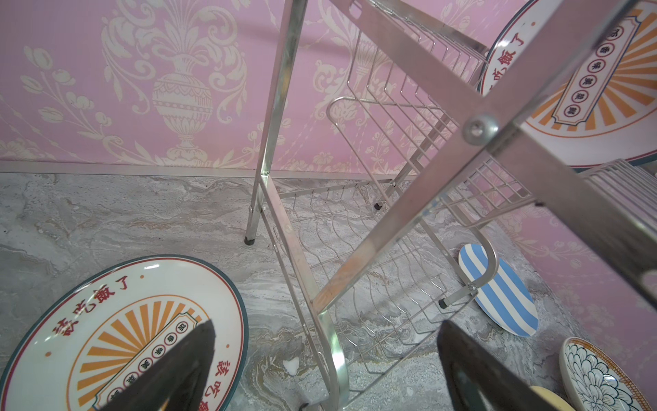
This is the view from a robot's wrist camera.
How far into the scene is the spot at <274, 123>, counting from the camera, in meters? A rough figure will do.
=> 0.24 m.
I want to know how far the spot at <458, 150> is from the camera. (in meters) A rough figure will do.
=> 0.10 m.
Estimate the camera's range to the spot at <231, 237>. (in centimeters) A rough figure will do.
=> 37 cm.
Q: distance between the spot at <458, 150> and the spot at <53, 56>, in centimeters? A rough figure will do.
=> 44 cm.
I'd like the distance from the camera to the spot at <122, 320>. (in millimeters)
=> 257 mm.
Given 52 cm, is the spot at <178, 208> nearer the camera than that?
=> Yes.
